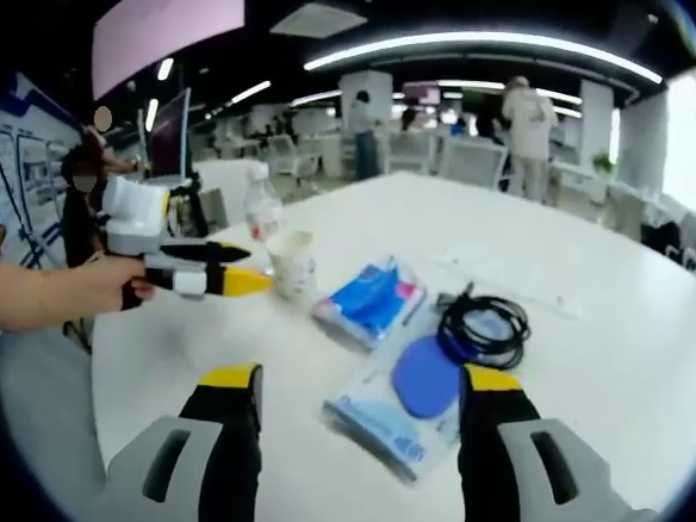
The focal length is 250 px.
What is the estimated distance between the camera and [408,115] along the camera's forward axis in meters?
2.717

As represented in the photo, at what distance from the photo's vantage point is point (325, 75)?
175.08 inches

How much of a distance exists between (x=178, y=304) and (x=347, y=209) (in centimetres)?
47.2

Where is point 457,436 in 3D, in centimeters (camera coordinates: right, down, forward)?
(9.1, 15.1, 16.2)

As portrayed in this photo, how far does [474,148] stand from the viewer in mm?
1270

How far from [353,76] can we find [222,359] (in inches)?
223.07

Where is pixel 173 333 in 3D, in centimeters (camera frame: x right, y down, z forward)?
(-25.0, 10.3, 28.7)

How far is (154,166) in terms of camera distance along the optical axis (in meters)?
0.587

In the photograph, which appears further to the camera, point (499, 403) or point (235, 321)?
point (235, 321)

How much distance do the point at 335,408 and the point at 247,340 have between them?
153 mm

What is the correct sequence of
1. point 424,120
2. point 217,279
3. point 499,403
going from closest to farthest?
point 499,403
point 217,279
point 424,120

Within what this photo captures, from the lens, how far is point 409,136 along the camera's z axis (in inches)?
99.61

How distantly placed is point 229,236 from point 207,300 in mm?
248

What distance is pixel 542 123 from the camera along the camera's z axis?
4.893ft

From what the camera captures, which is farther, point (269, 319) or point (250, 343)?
point (269, 319)

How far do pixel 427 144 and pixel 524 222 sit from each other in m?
2.354

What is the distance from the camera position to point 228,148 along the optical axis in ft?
15.180

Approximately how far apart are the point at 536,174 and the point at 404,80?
13.237ft

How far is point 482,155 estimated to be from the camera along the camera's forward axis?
1.292 metres

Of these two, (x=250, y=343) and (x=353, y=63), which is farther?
(x=353, y=63)

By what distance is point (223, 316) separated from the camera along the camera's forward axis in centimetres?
32.1

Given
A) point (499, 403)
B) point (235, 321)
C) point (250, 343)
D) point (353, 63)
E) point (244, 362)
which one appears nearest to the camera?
point (499, 403)

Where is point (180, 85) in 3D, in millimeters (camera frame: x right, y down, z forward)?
(-522, -533, 501)
